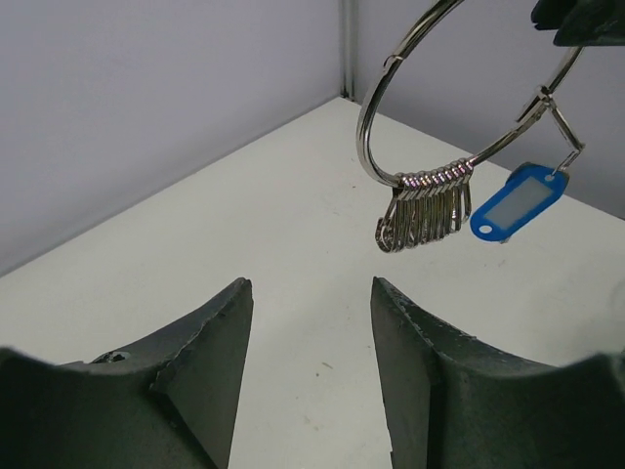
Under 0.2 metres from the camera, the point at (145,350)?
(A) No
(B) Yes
(B)
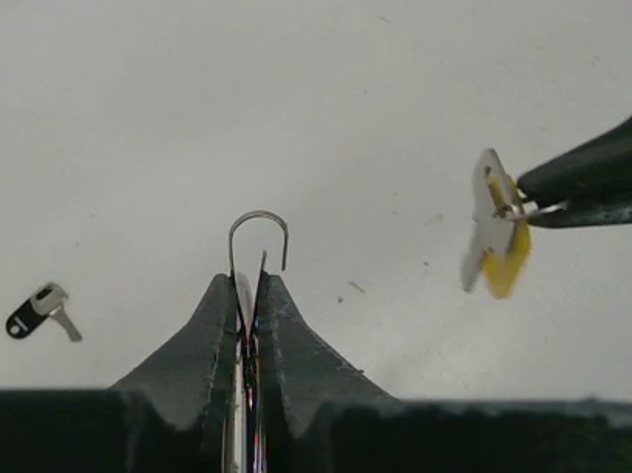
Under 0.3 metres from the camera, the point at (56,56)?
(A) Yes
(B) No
(B)
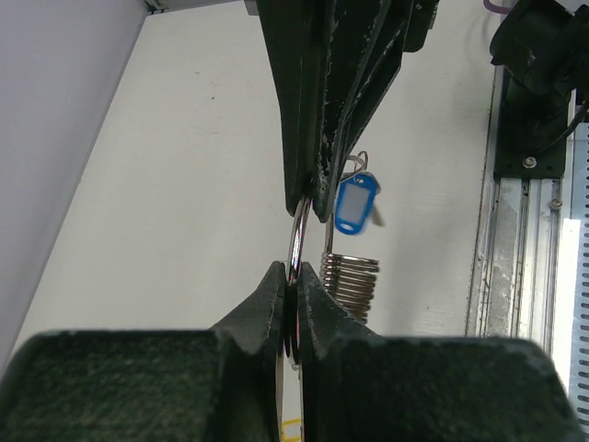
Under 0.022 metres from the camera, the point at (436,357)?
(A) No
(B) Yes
(A)
